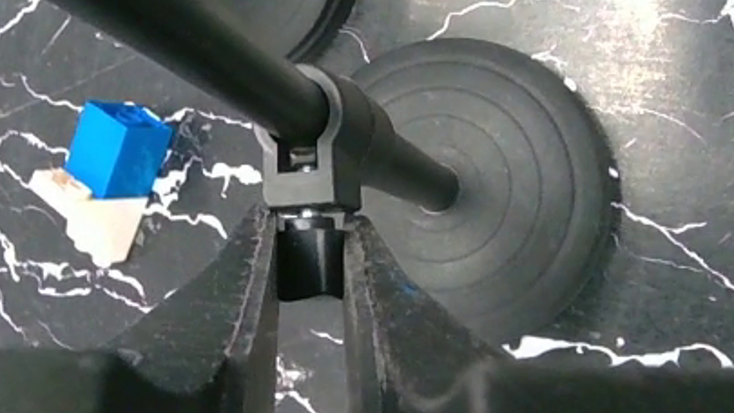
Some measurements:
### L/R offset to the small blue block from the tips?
Left by 93 millimetres.

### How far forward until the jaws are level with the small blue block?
131 millimetres.

